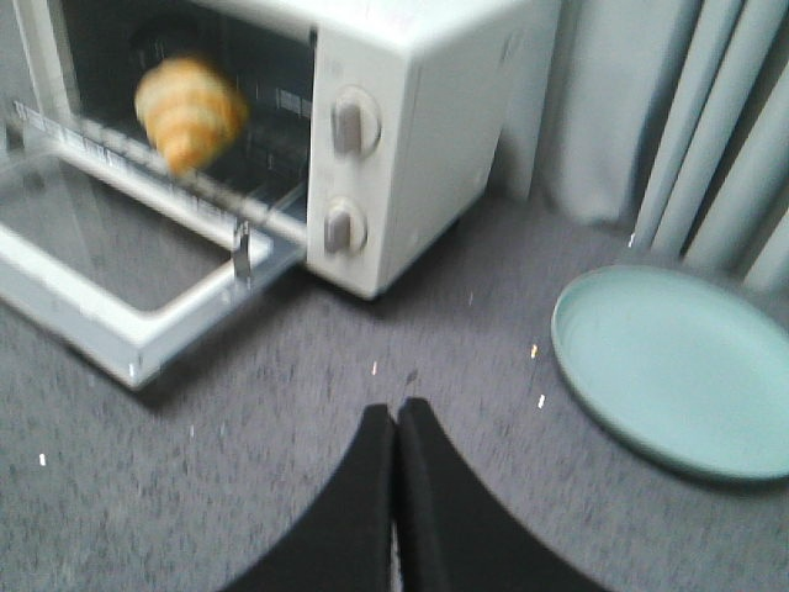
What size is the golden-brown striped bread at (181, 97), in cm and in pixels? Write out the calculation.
Physical size ≈ 8.5 cm
Edge pixels: (159, 65), (220, 152)
Size in the image = √((220 − 159)² + (152 − 65)²) = 106 px
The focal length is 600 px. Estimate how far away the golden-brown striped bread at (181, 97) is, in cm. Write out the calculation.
Distance from the camera = focal length × physical size / size in the image = 600 × 8.5 / 106 = 48.1 cm
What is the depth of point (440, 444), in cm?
9.4
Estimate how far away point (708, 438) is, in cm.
42.2
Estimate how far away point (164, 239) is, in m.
0.508
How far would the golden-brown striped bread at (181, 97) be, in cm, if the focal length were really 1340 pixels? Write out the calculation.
Distance from the camera = focal length × physical size / size in the image = 1340 × 8.5 / 106 = 107.5 cm
